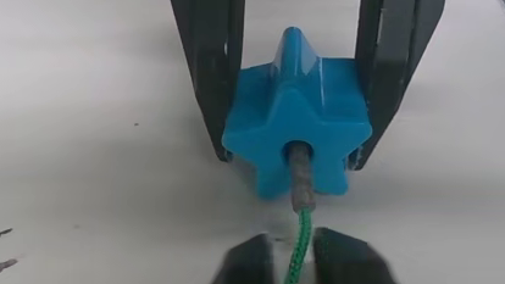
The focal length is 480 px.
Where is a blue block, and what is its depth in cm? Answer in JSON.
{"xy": [300, 98], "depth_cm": 10.1}
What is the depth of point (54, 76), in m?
0.158
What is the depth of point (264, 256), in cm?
8.6
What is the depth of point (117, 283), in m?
0.107
